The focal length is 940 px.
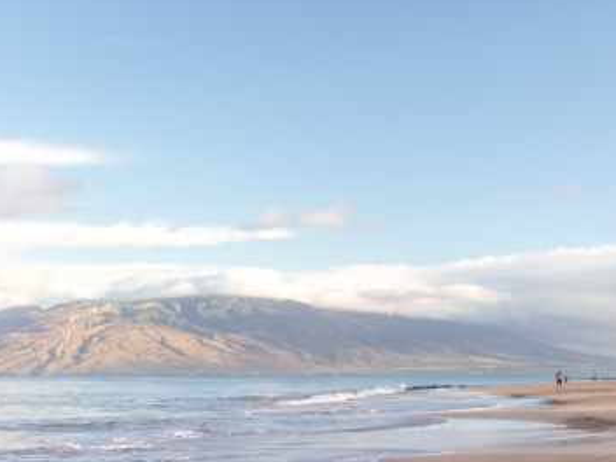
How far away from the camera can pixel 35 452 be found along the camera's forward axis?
22036 mm

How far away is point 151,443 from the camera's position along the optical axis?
24.8 meters

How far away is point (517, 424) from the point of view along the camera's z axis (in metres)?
31.5

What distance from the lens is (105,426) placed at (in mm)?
35391

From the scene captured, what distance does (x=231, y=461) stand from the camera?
60.7 feet

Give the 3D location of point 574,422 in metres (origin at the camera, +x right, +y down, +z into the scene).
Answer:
(8.70, 6.28, 30.44)

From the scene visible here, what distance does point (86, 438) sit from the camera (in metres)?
27.7

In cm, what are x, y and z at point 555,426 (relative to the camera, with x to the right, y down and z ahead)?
(766, 607, 2887)

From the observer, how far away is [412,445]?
874 inches

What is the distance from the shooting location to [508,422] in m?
32.9

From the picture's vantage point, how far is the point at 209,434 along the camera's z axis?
28643 millimetres

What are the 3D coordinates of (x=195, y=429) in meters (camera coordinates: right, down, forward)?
(-3.96, 6.94, 32.14)
